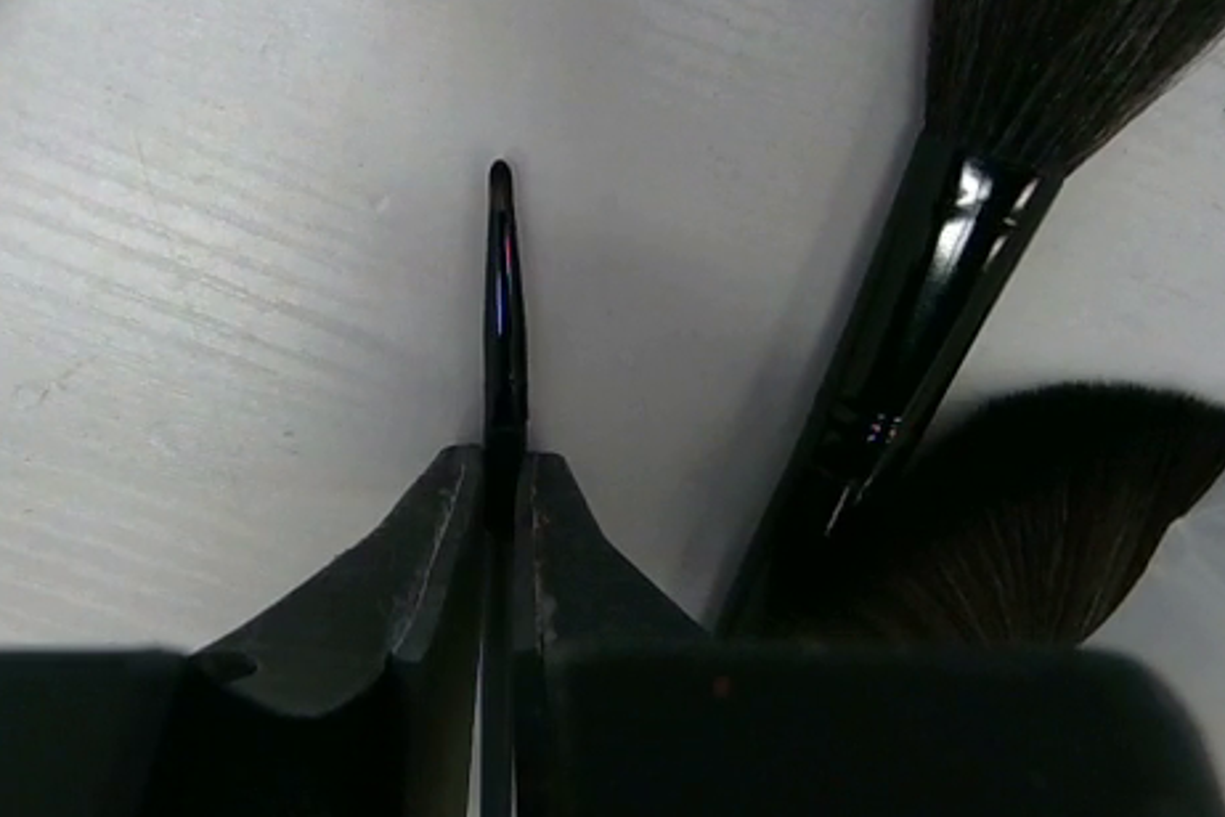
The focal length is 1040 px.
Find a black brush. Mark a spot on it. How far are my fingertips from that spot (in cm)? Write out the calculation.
Where the fingertips would meet: at (505, 472), depth ≈ 14.9 cm
Black brush: at (1027, 521), depth ≈ 13.6 cm
Forward = object depth − fingertip depth = 13.6 − 14.9 = -1.3 cm
Right of the fingertips ≈ 6.9 cm
Down from the fingertips ≈ 0.5 cm
Total distance = √(forward² + right² + down²) = √((-1.3)² + 6.9² + 0.5²) = 7.0 cm
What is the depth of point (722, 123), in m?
0.131
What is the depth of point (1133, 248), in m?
0.139
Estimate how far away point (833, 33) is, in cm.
12.7
